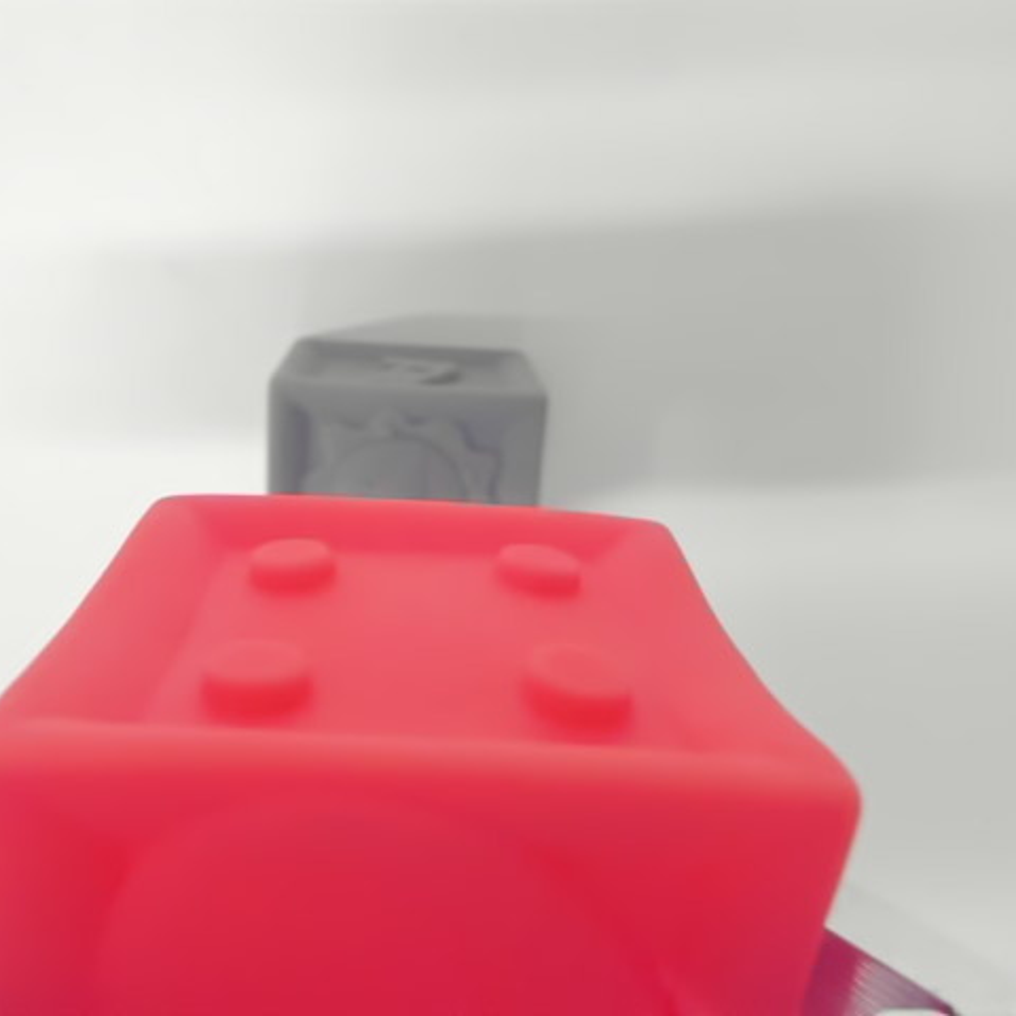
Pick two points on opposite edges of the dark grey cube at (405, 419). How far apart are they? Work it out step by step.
True size ≈ 5.5 cm
Edges: (270, 413), (545, 426)
Size in pixels = √((545 − 270)² + (426 − 413)²) = 275 px
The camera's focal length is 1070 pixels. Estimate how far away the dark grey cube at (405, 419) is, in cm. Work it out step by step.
Depth = focal length × true size / size in pixels = 1070 × 5.5 / 275 = 21.4 cm
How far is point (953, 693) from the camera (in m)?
0.282
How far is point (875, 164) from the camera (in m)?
0.246
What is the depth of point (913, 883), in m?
0.298
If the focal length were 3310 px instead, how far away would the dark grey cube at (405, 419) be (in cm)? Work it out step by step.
Depth = focal length × true size / size in pixels = 3310 × 5.5 / 275 = 66.2 cm
